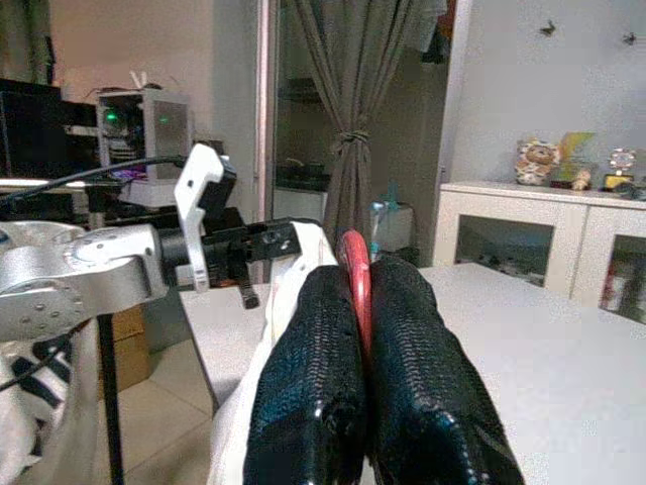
1. What is the distance between point x=274, y=233 and point x=576, y=220, measured point to point?
A. 99 centimetres B. 210 centimetres
A. 99 centimetres
2. I wonder if point x=576, y=220 is further away from the camera than point x=72, y=265.
A. Yes B. No
A. Yes
3. Is point x=565, y=170 at a shallower depth than point x=224, y=252?
A. No B. Yes
A. No
4. From this vantage point, how far off is point x=116, y=450?
A. 314 centimetres B. 83 centimetres C. 161 centimetres
B. 83 centimetres
5. How far off is point x=212, y=280 from whoever took this picture?
A. 59 centimetres B. 35 centimetres
B. 35 centimetres
6. Find the distance between point x=212, y=280 and point x=72, y=265.
A. 3 centimetres B. 6 centimetres C. 2 centimetres D. 10 centimetres
D. 10 centimetres
7. distance camera point x=274, y=233
A. 18 centimetres B. 75 centimetres C. 36 centimetres
C. 36 centimetres
